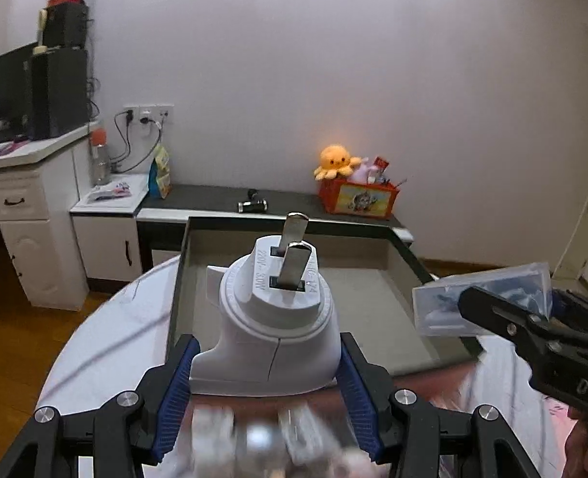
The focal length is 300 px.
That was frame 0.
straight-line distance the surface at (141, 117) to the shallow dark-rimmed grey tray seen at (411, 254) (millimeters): 1298
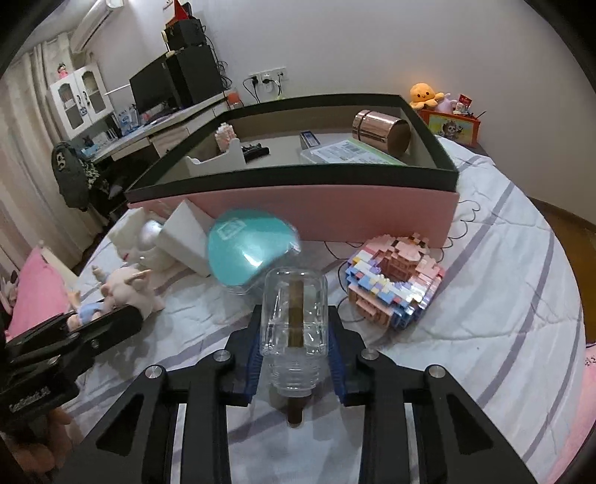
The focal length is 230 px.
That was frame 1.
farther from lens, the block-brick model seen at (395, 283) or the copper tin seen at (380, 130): copper tin
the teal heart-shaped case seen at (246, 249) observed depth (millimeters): 127
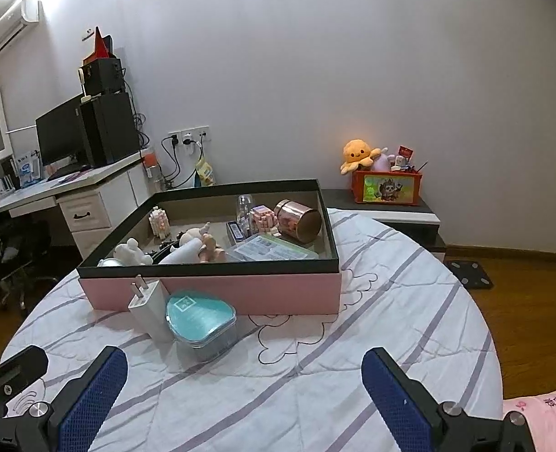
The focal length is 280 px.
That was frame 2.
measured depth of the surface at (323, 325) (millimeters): 240
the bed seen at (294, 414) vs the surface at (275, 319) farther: surface at (275, 319)
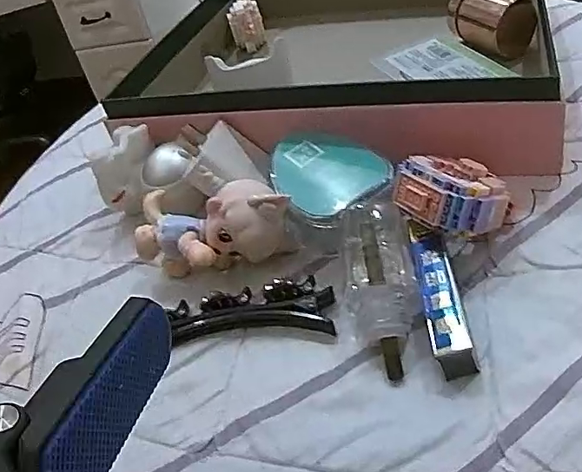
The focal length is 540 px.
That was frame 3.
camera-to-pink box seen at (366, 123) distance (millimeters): 273
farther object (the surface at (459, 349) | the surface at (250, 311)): surface at (250, 311)
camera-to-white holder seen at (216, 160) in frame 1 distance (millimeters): 178
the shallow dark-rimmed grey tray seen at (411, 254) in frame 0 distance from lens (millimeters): 366
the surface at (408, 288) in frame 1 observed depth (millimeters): 102
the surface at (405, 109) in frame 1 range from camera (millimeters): 210
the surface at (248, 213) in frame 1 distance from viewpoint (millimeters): 146
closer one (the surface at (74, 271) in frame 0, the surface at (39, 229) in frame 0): surface at (39, 229) in frame 0
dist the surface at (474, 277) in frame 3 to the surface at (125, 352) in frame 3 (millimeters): 175
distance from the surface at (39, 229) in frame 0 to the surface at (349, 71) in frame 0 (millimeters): 1463
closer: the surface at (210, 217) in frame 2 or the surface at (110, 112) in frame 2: surface at (210, 217) in frame 2
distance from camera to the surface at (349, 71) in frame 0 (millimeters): 1219
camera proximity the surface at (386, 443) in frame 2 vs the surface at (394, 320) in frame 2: surface at (386, 443) in frame 2
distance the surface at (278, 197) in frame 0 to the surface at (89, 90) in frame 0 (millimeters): 1076
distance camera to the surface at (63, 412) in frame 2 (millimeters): 48
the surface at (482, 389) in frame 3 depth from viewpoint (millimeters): 192
